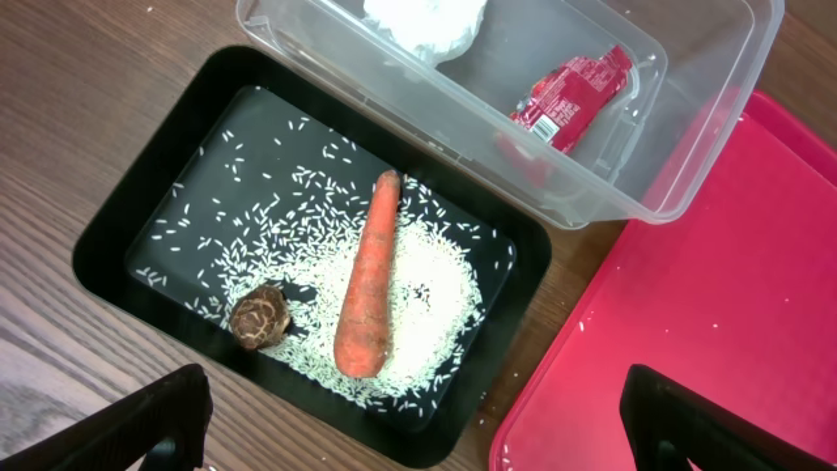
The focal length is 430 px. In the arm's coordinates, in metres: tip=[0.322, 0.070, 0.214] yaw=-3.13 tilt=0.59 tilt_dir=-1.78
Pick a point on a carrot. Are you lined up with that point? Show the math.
Carrot: at (361, 340)
Spot straight below the gripper: (375, 319)
Offset right in the image ≈ -0.009 m
Offset up in the image ≈ -0.014 m
Image right, in the arm's axes = (cos(yaw), sin(yaw)) = (cos(-3.13), sin(-3.13)) = (-1.000, -0.012)
Image up, in the arm's axes = (-sin(yaw), cos(yaw)) = (0.012, -1.000)
Move = offset right × image right + offset up × image up = -0.009 × (-1.000, -0.012) + (-0.014) × (0.012, -1.000) = (0.009, 0.014) m
Goal = tip + move = (0.322, 0.070) + (0.009, 0.014) = (0.331, 0.084) m
Length of the move = √(0.009² + 0.014²) = 0.017 m
Lined up (within 0.02 m)? 0.017 < 0.02, so yes
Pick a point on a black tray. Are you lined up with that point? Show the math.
Black tray: at (228, 100)
Spot straight below the gripper: (375, 319)
Offset right in the image ≈ -0.110 m
Offset up in the image ≈ 0.156 m
Image right, in the arm's axes = (cos(yaw), sin(yaw)) = (cos(-3.13), sin(-3.13)) = (-1.000, -0.012)
Image up, in the arm's axes = (-sin(yaw), cos(yaw)) = (0.012, -1.000)
Move = offset right × image right + offset up × image up = -0.110 × (-1.000, -0.012) + 0.156 × (0.012, -1.000) = (0.112, -0.155) m
Goal = tip + move = (0.322, 0.070) + (0.112, -0.155) = (0.434, -0.085) m
Length of the move = √(0.112² + (-0.155)²) = 0.191 m
Lined up (within 0.02 m)? 0.191 ≥ 0.02, so no
